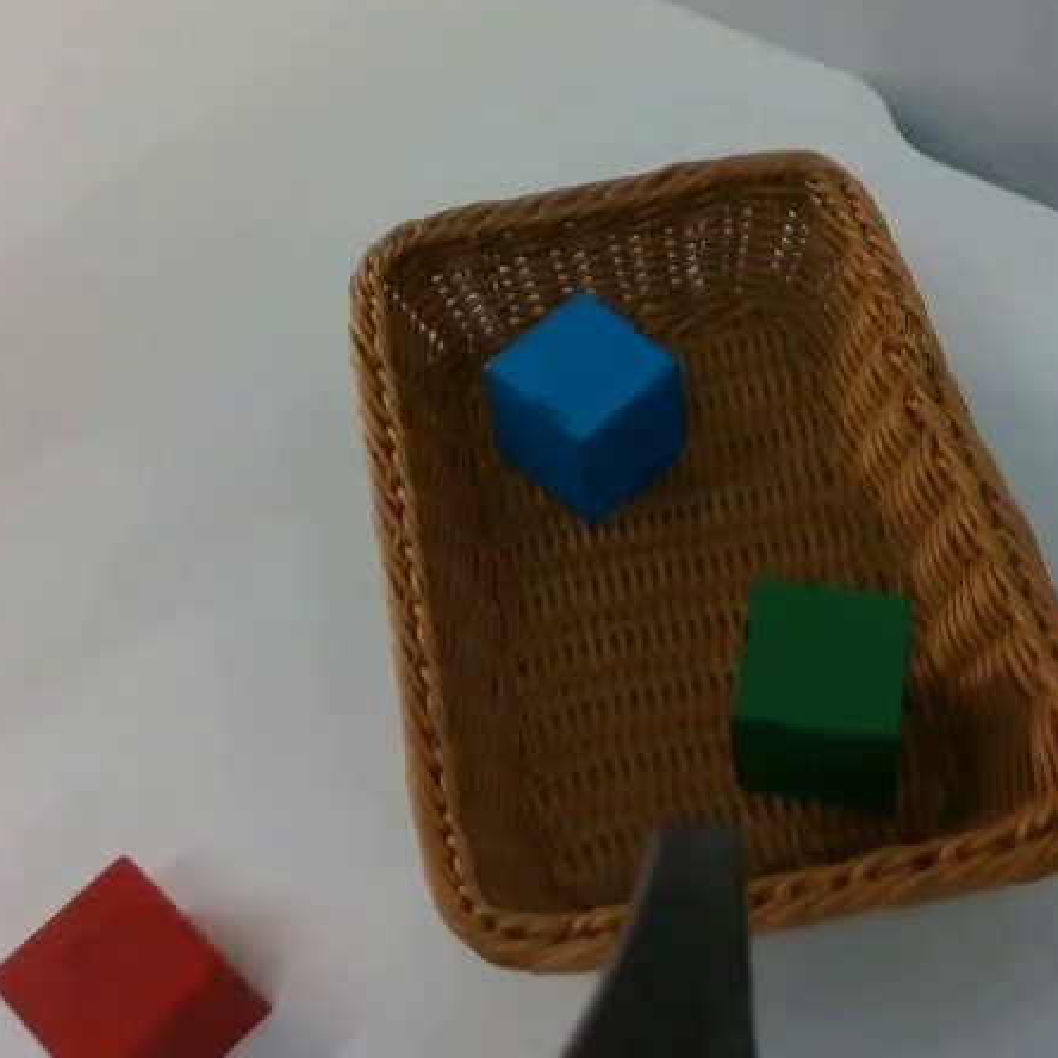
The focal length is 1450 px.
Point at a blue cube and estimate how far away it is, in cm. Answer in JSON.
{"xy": [587, 415], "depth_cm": 48.9}
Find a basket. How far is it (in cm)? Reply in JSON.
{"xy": [565, 654], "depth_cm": 49.8}
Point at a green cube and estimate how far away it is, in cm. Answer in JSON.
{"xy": [825, 651], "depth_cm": 42.9}
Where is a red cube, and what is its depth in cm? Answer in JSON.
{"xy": [115, 980], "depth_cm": 40.7}
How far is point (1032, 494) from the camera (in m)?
0.532
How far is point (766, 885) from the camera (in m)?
0.388
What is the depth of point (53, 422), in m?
0.589
